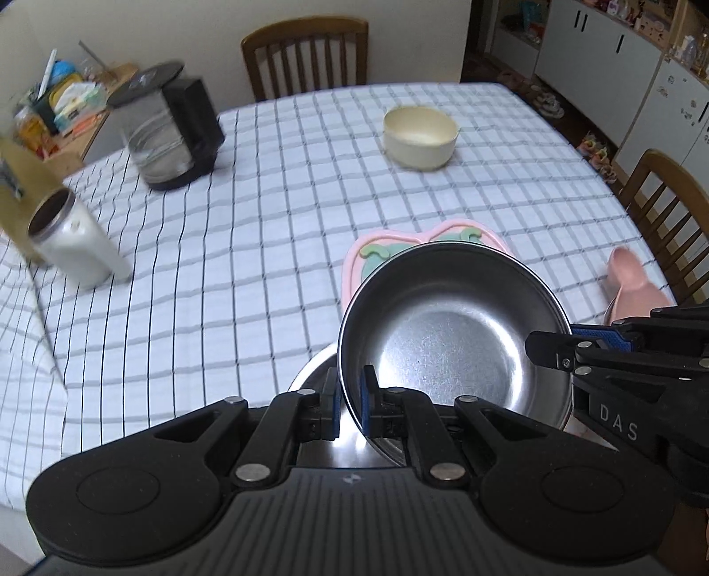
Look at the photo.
depth from camera for point (524, 429)
A) 76 mm B) 116 mm C) 176 mm D) 50 mm
A)
depth from camera for point (221, 149)
A) 815 mm B) 499 mm C) 306 mm
B)
depth from camera for point (460, 134)
A) 502 mm B) 327 mm
A)
depth from camera for point (477, 126)
A) 209 mm B) 329 mm C) 133 mm D) 517 mm
D)
depth from camera for point (532, 219)
A) 408 mm B) 681 mm
A)
depth from camera for point (307, 241)
A) 394 mm B) 711 mm
A)
